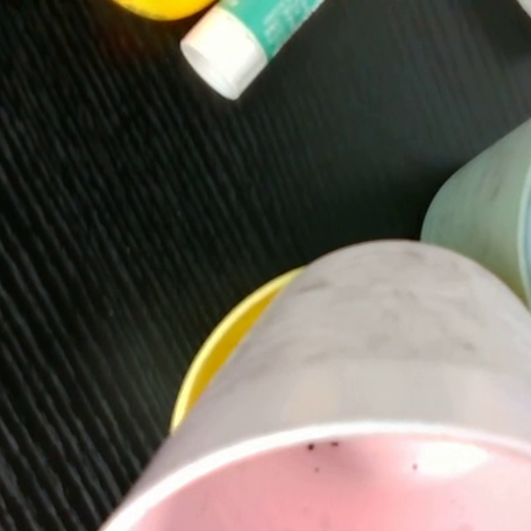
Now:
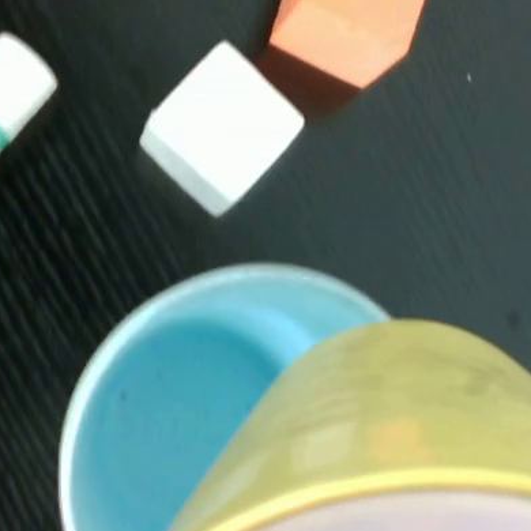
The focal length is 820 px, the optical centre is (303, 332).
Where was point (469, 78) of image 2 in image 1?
out of view
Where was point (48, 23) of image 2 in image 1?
out of view
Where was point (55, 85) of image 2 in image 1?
out of view
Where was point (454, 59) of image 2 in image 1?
out of view
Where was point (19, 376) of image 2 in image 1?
[358, 185]
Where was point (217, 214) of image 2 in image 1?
out of view
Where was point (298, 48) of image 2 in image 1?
out of view
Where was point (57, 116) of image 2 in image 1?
out of view
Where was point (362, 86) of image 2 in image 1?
out of view
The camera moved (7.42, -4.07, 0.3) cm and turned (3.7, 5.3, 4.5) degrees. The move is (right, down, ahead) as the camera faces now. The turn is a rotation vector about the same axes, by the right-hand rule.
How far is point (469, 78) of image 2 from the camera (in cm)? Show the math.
In image 1: out of view, so can't triangulate
Estimated depth ≈ 29.4 cm
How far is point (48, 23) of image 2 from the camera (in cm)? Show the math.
In image 1: out of view, so can't triangulate
Estimated depth ≈ 24.6 cm
